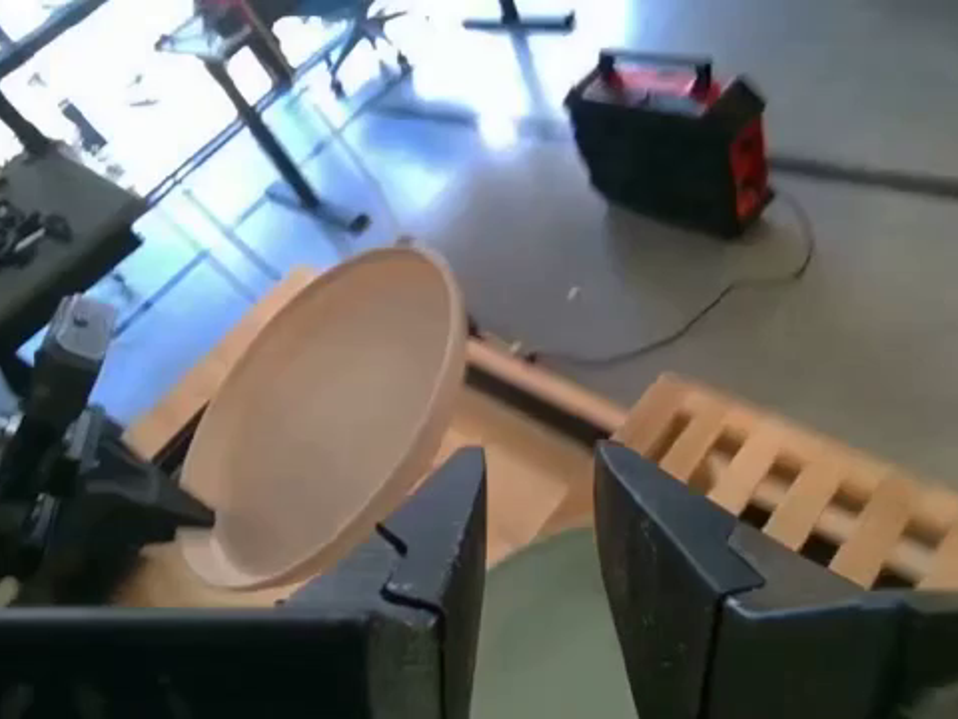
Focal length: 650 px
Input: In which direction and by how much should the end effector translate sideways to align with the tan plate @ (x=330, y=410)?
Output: 8.7 centimeters left
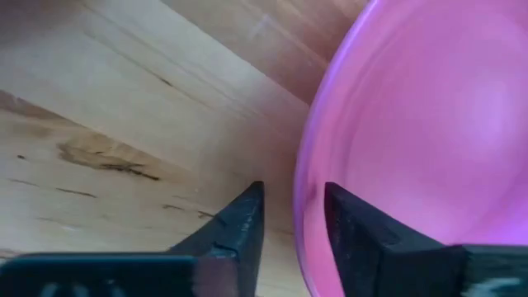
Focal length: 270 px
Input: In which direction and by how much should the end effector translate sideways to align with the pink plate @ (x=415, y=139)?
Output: 5.7 centimeters right
